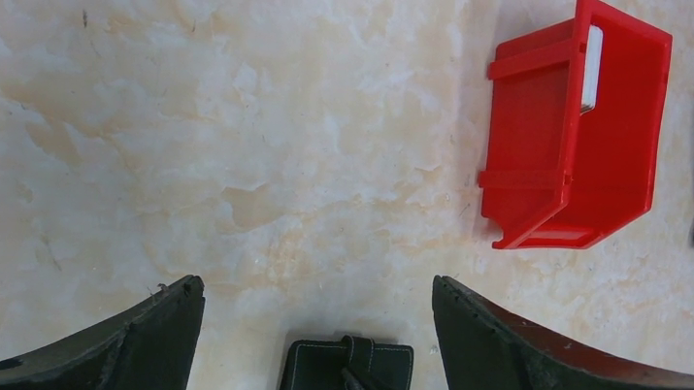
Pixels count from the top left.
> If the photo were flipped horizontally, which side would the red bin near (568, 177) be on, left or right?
Left.
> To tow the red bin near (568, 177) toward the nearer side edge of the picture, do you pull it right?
Yes.
